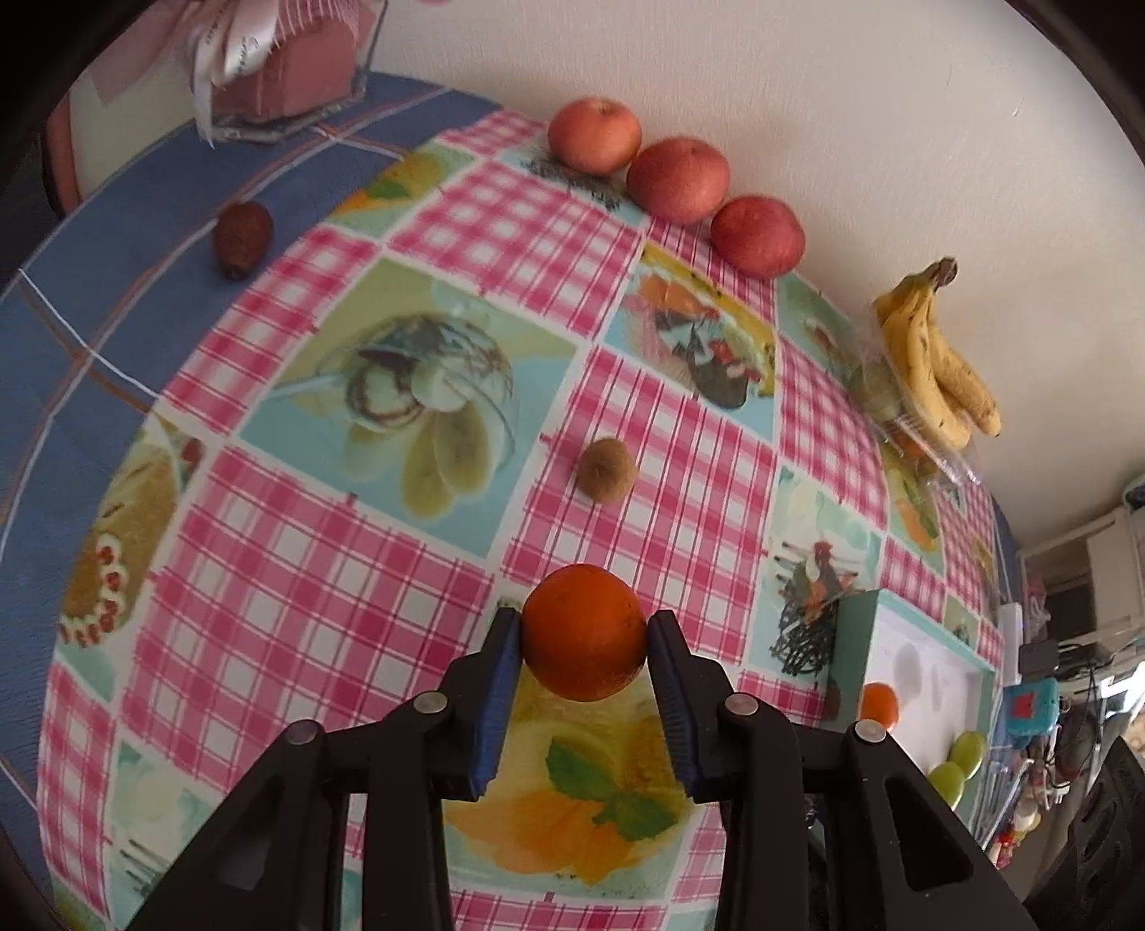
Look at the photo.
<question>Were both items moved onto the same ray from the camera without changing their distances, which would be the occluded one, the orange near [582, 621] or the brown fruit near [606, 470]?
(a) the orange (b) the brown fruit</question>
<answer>b</answer>
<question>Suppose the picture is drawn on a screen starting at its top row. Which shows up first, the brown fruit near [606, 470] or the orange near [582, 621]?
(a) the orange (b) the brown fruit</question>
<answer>b</answer>
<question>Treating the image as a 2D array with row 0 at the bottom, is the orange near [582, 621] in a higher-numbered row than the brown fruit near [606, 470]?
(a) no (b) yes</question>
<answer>a</answer>
